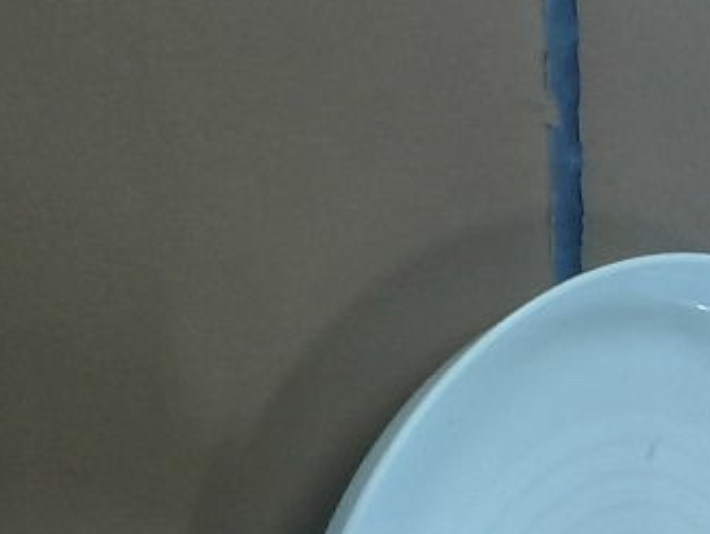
Q: what depth is the spot at (51, 286) at
A. 11.1 cm B. 39.8 cm C. 17.0 cm D. 26.0 cm
A: C
Q: Tell me the distance from the camera to the spot at (201, 136).
A. 37.8 cm B. 18.3 cm
A: B
Q: Need depth of the spot at (510, 256) from the camera.
A. 42.9 cm B. 21.6 cm
A: B
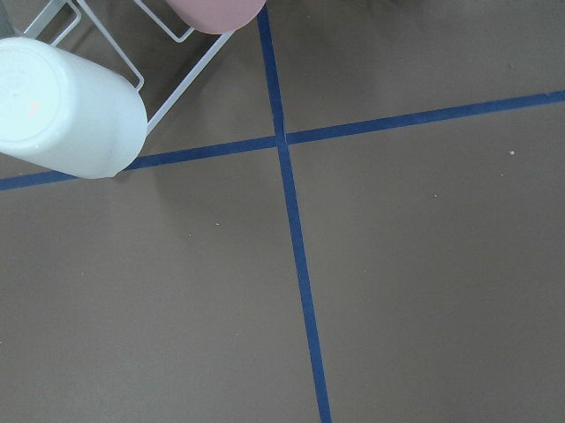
Q: what depth is the spot at (46, 35) at
A. 18.8 cm B. 34.8 cm
A: B
Q: Tell me the distance from the camera to the spot at (124, 66).
A. 12.6 cm B. 17.7 cm C. 35.0 cm D. 24.9 cm
A: C
Q: Need depth of the spot at (151, 129) from the camera.
A. 35.1 cm B. 64.9 cm
A: A
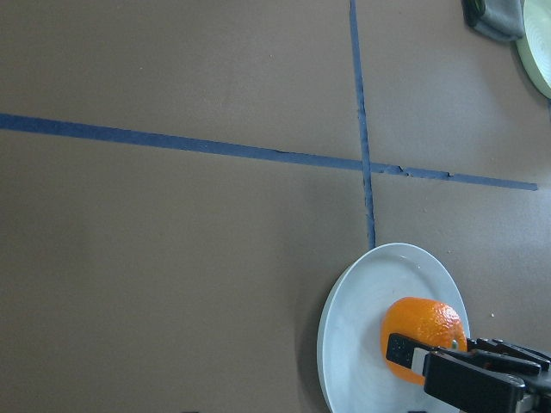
Q: what depth is the spot at (129, 46) at
A. 47.8 cm B. 78.7 cm C. 29.1 cm
A: C
Q: Tell me the distance from the camera to the spot at (192, 311).
A. 17.1 cm B. 28.7 cm
A: B
Q: Need depth of the spot at (88, 49) from the camera.
A. 27.5 cm B. 50.5 cm
A: A
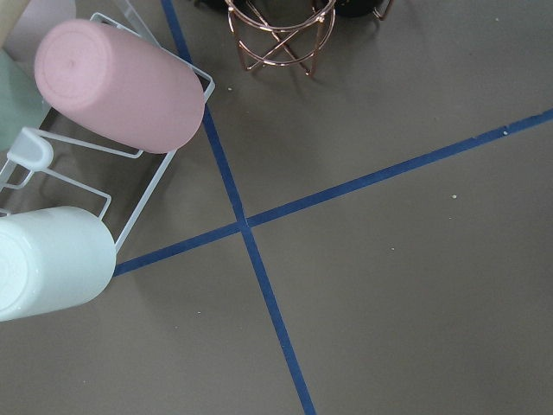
Q: what depth is the spot at (375, 198) at
A. 70.4 cm B. 38.4 cm C. 20.9 cm D. 129.3 cm
A: B
Q: Tell me the distance from the camera to the spot at (12, 200).
A. 38.9 cm B. 78.3 cm
A: A
Q: Need depth of the spot at (39, 156) from the camera.
A. 23.3 cm B. 12.7 cm C. 42.8 cm D. 6.9 cm
A: A
